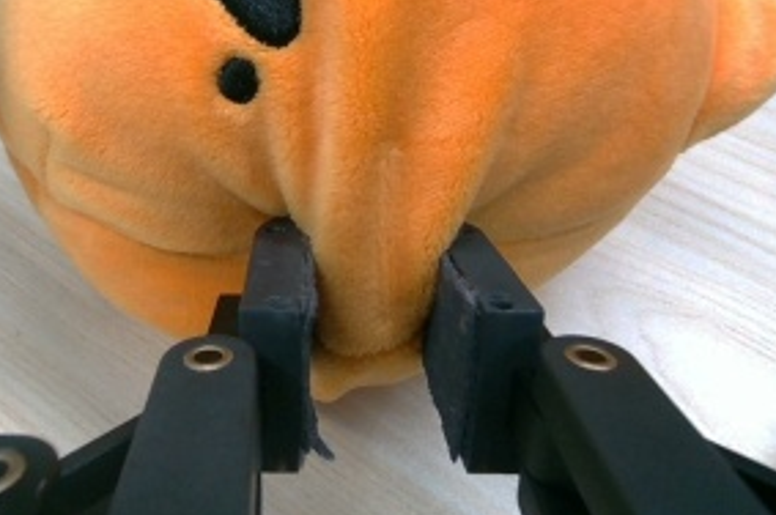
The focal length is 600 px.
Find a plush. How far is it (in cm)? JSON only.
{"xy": [388, 67], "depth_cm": 7.0}
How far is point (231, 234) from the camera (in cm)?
8.9
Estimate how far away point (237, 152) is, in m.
0.076
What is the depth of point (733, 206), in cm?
17.8
